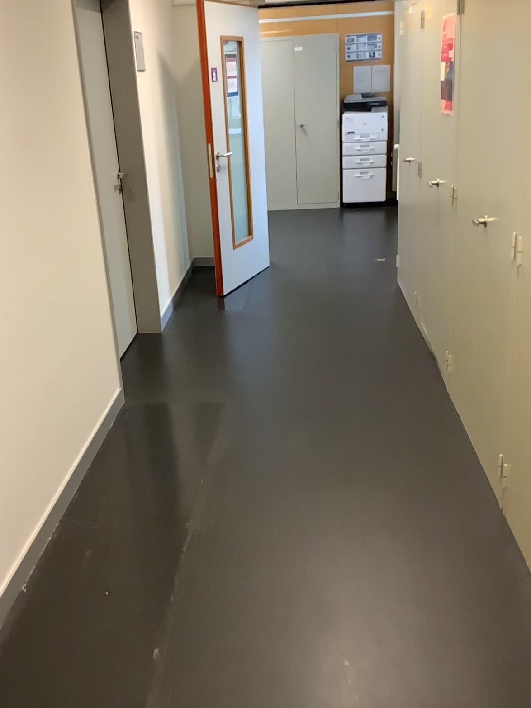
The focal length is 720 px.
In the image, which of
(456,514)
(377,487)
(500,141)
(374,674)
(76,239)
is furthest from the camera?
(76,239)

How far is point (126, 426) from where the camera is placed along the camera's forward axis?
131 inches

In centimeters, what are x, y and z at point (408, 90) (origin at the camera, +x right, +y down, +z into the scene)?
(86, -158, 429)

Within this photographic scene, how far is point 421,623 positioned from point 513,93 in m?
1.61

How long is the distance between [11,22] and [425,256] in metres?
2.59

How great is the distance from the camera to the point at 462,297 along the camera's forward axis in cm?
310

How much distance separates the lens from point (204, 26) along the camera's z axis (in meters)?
4.73

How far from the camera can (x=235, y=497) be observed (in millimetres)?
2778

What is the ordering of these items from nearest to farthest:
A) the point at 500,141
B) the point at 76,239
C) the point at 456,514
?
the point at 500,141
the point at 456,514
the point at 76,239

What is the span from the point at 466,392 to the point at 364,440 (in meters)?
0.48

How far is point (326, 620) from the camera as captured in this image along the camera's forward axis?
2150 mm

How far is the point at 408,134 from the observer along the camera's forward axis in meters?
4.39

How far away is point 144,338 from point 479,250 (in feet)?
7.71

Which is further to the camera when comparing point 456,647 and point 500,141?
point 500,141

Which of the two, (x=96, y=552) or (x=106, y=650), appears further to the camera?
(x=96, y=552)

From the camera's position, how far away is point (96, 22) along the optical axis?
3.82 meters

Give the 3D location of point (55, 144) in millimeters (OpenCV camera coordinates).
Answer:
(-817, -813, 2755)

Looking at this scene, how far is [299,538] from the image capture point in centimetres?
252

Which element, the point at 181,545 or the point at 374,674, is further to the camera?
the point at 181,545

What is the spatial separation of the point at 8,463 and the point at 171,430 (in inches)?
43.5

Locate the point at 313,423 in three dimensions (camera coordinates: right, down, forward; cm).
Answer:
(22, 31, 332)

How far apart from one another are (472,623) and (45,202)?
2.00 m

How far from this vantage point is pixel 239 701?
1889mm
